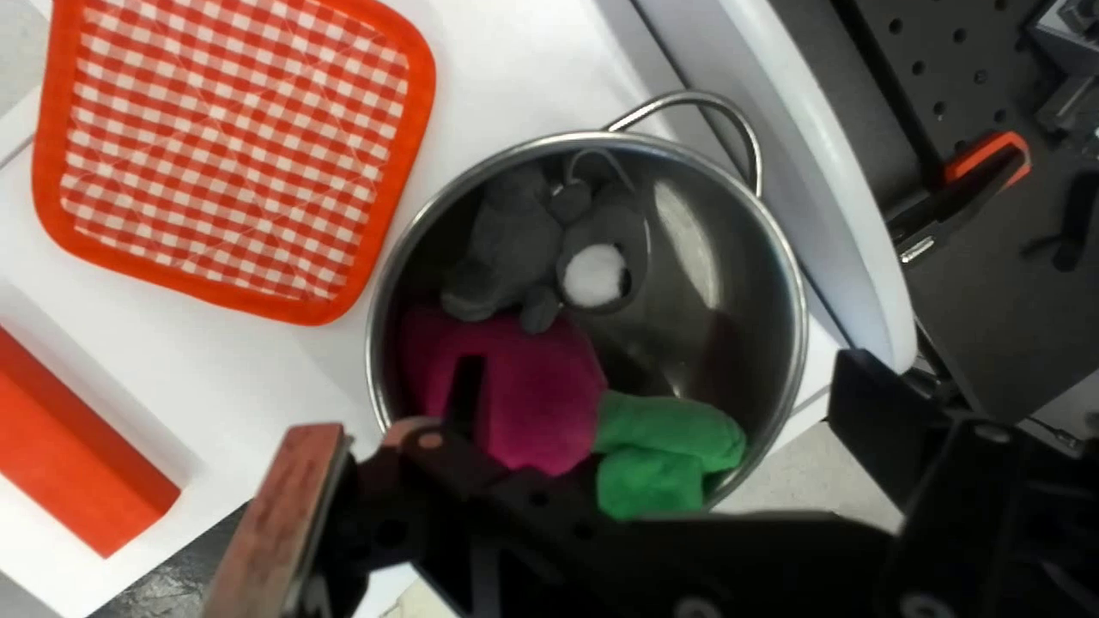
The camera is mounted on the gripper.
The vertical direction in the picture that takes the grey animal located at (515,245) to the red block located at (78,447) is down.
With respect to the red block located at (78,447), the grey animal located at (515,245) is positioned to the right in the frame.
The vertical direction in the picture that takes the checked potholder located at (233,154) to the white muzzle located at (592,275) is down.
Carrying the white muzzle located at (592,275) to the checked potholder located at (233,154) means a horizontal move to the left in the frame.
